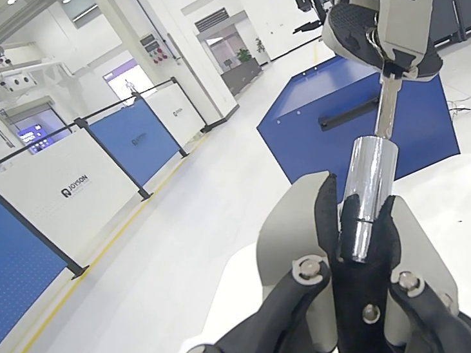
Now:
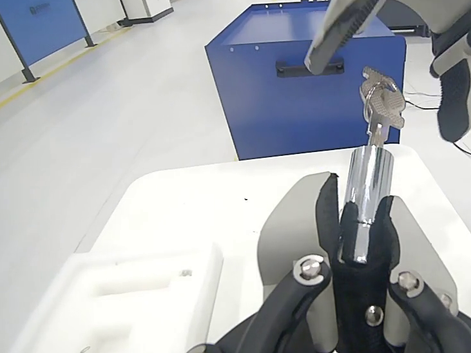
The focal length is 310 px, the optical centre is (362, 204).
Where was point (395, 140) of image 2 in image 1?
[455, 150]
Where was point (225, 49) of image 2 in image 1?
[274, 124]
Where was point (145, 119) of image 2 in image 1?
[237, 202]
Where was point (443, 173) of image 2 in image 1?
out of view
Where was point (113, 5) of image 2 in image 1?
[193, 118]
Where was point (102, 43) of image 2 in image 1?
[192, 151]
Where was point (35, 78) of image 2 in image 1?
[149, 194]
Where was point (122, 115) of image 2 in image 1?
[219, 205]
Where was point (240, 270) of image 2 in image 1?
hidden
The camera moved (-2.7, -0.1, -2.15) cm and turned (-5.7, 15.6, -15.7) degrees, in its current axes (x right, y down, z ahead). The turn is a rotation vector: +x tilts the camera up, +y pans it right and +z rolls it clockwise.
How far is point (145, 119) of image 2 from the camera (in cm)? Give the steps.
Same point in image 1: (237, 202)
Lens distortion: too large to triangulate
Depth ≈ 219.1 cm
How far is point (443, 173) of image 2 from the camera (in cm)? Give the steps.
Same point in image 1: out of view, so can't triangulate
Depth ≈ 165.5 cm
